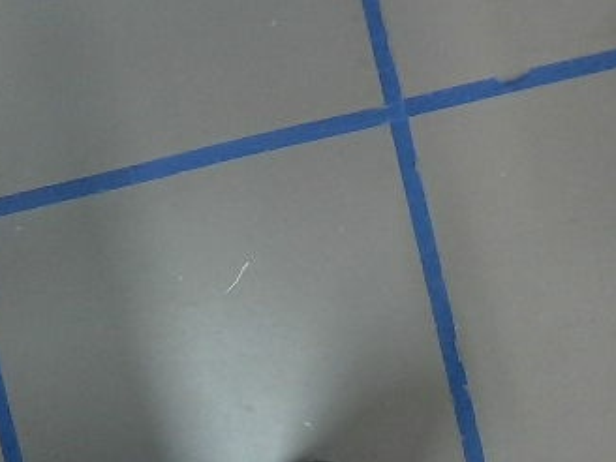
Would you say the point at (314, 138) sits under 220 millimeters away from the camera? (yes/no) -> no
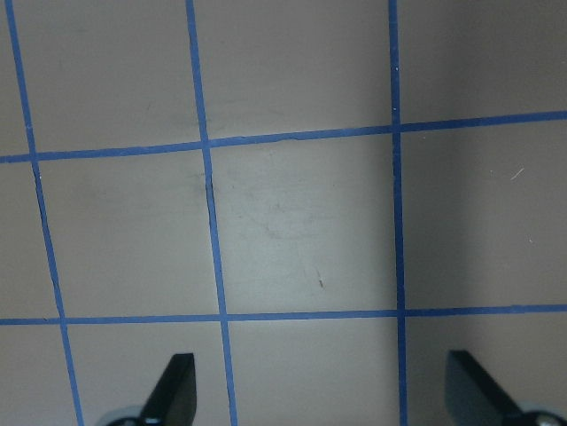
Would you say the point at (301, 29) sits under 800 millimeters away from the camera? (yes/no) -> yes
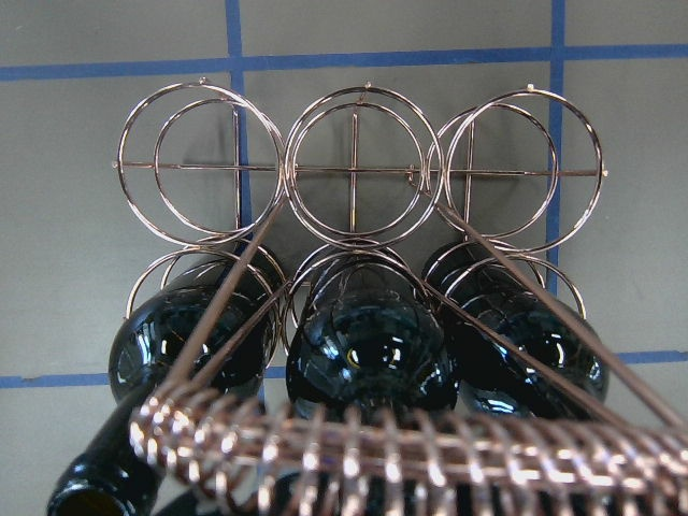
Would you say the point at (375, 170) sits under 700 millimeters away from the camera? (yes/no) -> yes
